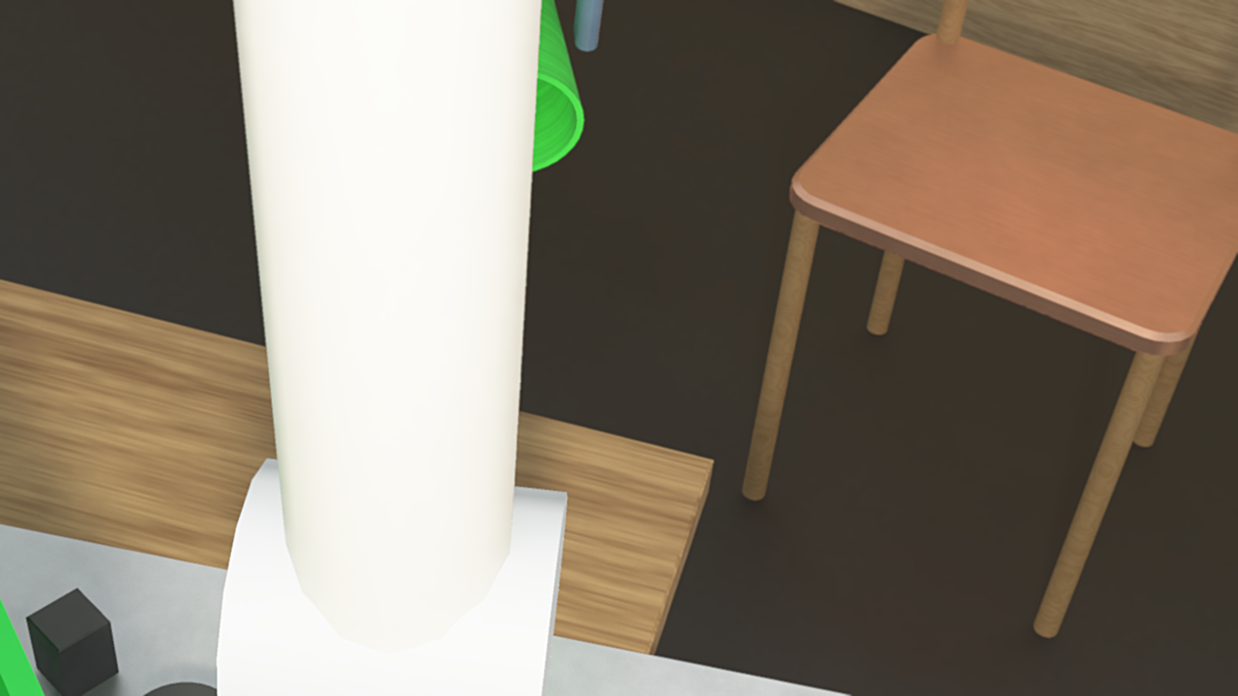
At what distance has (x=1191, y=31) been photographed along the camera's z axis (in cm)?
274.3

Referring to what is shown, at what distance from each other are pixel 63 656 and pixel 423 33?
18.74 inches

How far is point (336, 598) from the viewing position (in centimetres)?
61.0

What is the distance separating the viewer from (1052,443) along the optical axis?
2227mm

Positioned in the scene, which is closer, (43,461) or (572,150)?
(43,461)

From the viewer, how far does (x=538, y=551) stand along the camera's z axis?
63.8cm

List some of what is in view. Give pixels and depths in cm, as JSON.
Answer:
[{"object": "block", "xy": [73, 644], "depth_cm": 80.1}]

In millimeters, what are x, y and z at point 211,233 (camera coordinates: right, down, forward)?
(-569, -160, 2404)

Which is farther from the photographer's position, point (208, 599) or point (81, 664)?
point (208, 599)

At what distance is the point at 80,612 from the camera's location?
2.670ft

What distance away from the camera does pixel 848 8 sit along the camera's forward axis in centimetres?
303.1

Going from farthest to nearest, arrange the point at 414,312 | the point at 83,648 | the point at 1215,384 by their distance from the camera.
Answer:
the point at 1215,384
the point at 83,648
the point at 414,312

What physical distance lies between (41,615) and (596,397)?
1.430m

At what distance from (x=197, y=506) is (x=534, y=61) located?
519 millimetres

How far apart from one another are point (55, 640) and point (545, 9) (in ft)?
1.232

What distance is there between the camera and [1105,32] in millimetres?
2818

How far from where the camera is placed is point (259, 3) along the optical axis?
1.450 feet

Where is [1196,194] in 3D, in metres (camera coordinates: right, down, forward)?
(0.625, -0.166, 1.865)
